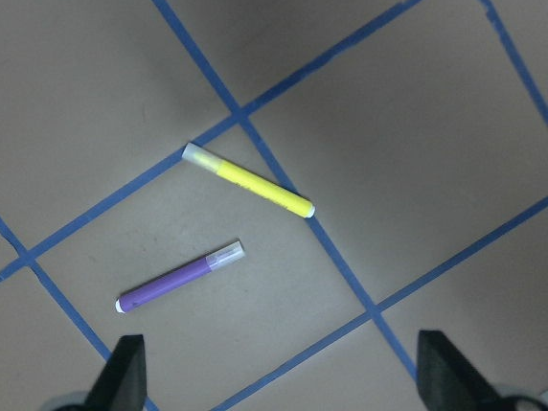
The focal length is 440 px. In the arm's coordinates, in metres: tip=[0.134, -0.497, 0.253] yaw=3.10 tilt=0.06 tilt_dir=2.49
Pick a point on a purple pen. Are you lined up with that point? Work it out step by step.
Purple pen: at (201, 266)
Spot straight below the gripper: (245, 203)
Offset right in the picture ~ -0.043 m
Offset up in the picture ~ -0.058 m
Picture right, in the arm's axes = (cos(yaw), sin(yaw)) = (cos(3.10), sin(3.10)) = (-0.999, 0.042)
Picture up, in the arm's axes = (-sin(yaw), cos(yaw)) = (-0.042, -0.999)
Move = offset right * picture right + offset up * picture up = -0.043 * (-0.999, 0.042) + (-0.058) * (-0.042, -0.999) = (0.045, 0.056) m
Goal = tip + move = (0.134, -0.497) + (0.045, 0.056) = (0.179, -0.441) m
Length of the move = sqrt(0.045**2 + 0.056**2) = 0.072 m
Lined up (within 0.02 m)? 0.072 >= 0.02, so no
